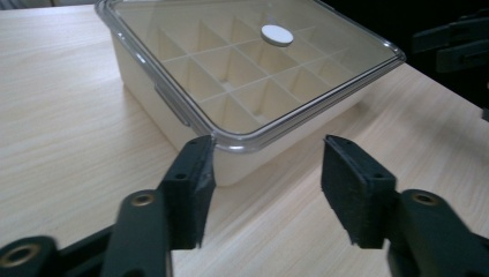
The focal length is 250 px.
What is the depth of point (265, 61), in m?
0.33
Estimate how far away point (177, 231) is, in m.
0.07
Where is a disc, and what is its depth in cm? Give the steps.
Pixel: (277, 35)
Edges: (261, 28), (291, 43)
Apparent size = √((291 - 261)² + (43 - 28)²) = 34 px
Actual size ≈ 3.6 cm
Depth = focal length · actual size / apparent size = 250 · 3.6 / 34 = 26.5 cm
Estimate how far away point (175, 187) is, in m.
0.07
